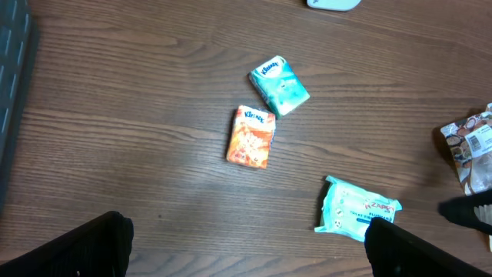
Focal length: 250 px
- With zero at the image's left edge, would a horizontal ruler reading at the orange packet seen at (254, 129) exceed one at the teal packet seen at (352, 205)?
- No.
- To keep the teal packet seen at (352, 205) in view, which half of the photo should you cover, the right or left?
- Left.
- Once the picture is rotated 180 degrees, which would have the smaller top-origin y pixel value, the teal packet seen at (352, 205) or the orange packet seen at (254, 129)?
- The teal packet.
